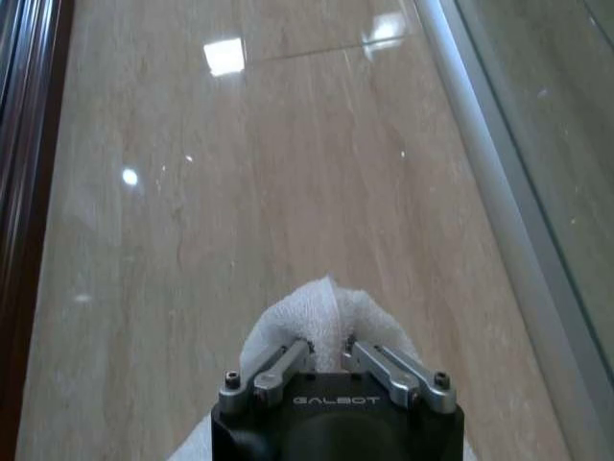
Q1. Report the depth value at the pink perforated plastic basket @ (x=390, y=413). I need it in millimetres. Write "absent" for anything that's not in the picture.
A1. absent

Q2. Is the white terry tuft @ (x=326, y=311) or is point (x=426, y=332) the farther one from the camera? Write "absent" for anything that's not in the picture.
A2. Point (x=426, y=332).

